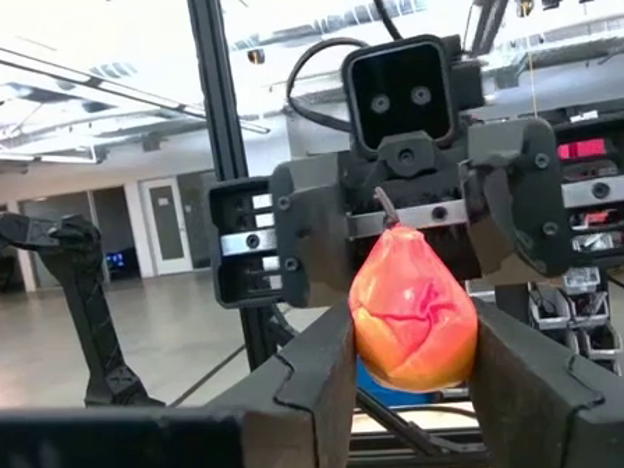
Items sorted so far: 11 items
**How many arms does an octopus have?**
An octopus has eight arms.

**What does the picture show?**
A dark gripper holds a red and orange fruit-like object with a stem, with robot equipment and a large indoor space behind it.

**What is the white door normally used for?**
It is used for going in and out of a room.

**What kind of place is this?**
It is a large indoor workspace with a smooth floor and exposed ceiling pipes.

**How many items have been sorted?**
11 items.

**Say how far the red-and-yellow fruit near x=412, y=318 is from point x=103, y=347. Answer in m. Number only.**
0.67

